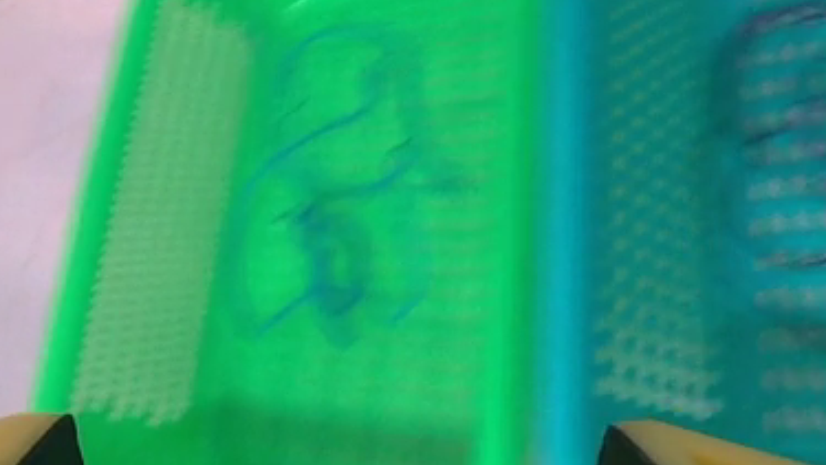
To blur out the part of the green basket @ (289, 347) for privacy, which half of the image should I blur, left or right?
Left.
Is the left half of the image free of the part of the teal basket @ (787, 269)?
Yes.
